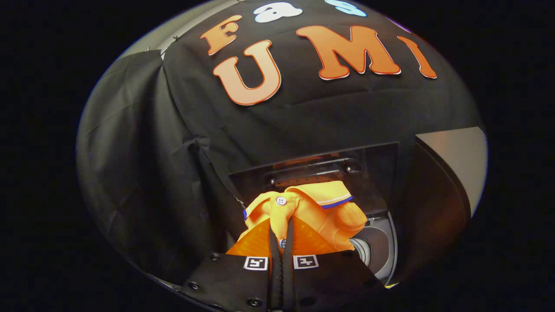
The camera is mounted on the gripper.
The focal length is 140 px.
Question: The spot at pixel column 239, row 146 and the spot located at column 312, row 168: distance? Report lengths in inches. Number only.
Answer: 22.7

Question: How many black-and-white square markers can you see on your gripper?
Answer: There are two square markers on the gripper.

Question: Could you estimate how far the spot at pixel column 239, row 146 is from the camera? Report lengths in inches. Number only.
Answer: 30.1

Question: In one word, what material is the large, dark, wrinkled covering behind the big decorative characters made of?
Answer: Fabric

Question: Hey, which is nearer the camera, the spot located at column 312, row 168 or the small square sticker located at column 256, row 263?
Answer: small square sticker

Question: How far away does the spot at pixel column 197, row 245 sit from the point where this was shot? Report lengths in inches. Number only.
Answer: 23.4

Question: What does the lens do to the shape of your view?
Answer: Fisheye distortion with black surroundings

